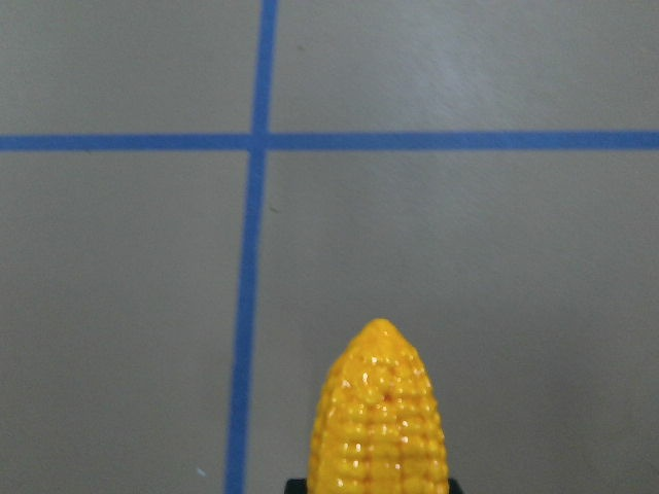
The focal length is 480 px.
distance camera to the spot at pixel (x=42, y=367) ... 9.8 inches.
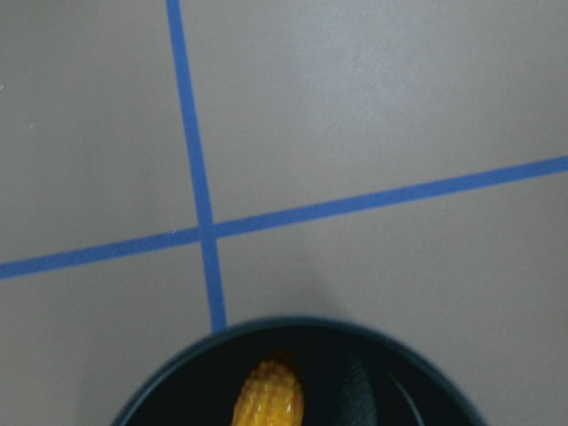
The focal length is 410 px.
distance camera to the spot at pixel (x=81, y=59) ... 11.6 inches.
